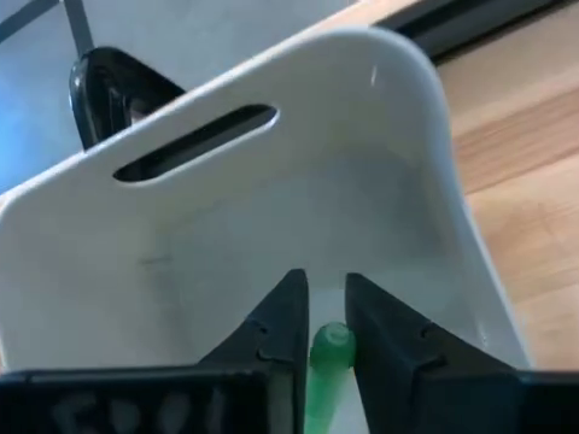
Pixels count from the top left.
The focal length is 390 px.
point x=328, y=338 vs point x=58, y=361 nearer: Point x=328, y=338.
point x=479, y=53 vs the green marker near x=329, y=350 nearer: The green marker near x=329, y=350.
point x=360, y=18 vs point x=275, y=68 nearer: Point x=275, y=68.
depth of point x=442, y=226: 14.6cm.
